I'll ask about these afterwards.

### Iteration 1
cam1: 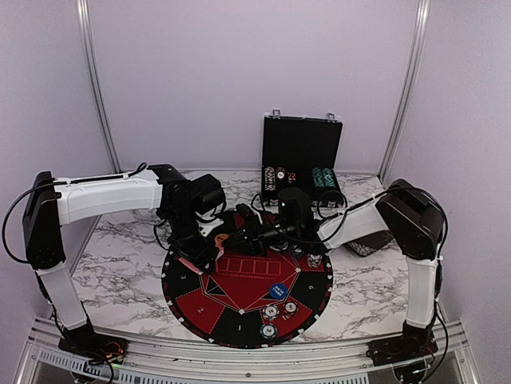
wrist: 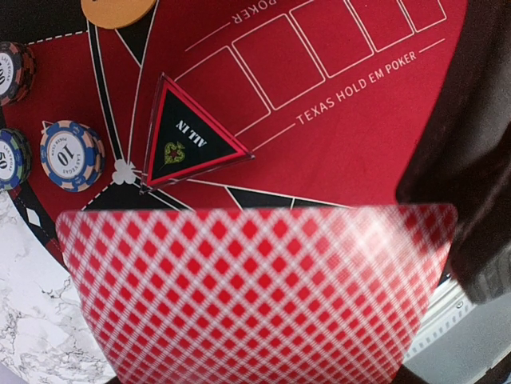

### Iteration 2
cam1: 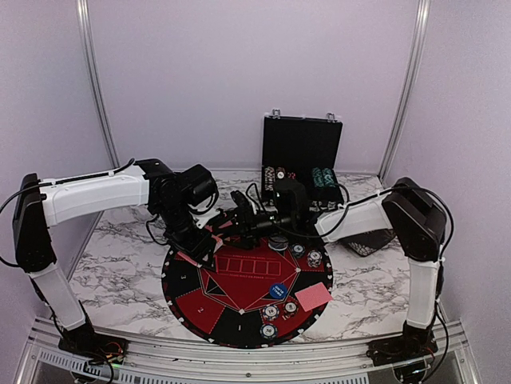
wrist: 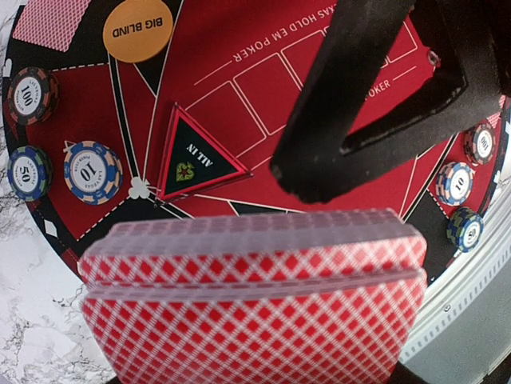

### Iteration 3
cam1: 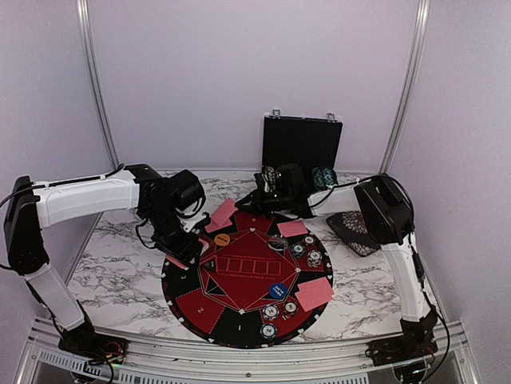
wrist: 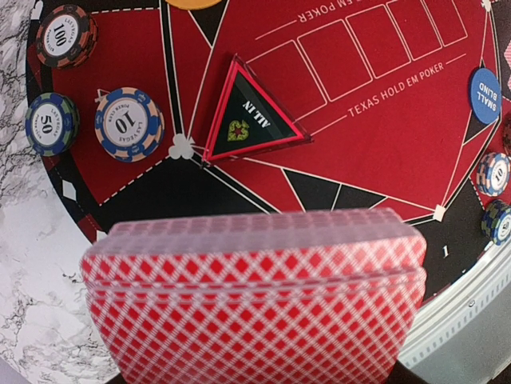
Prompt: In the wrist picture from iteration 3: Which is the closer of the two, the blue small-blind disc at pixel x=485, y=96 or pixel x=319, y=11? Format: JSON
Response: {"answer": "pixel x=319, y=11"}

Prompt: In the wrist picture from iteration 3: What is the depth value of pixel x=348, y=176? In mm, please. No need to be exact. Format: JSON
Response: {"answer_mm": 175}

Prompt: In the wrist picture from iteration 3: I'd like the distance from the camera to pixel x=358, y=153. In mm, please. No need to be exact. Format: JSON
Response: {"answer_mm": 170}

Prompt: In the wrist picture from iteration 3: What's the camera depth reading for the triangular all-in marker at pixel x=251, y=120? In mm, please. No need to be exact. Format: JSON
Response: {"answer_mm": 152}

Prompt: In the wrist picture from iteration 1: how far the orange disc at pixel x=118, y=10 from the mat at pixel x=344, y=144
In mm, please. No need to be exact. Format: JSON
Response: {"answer_mm": 154}

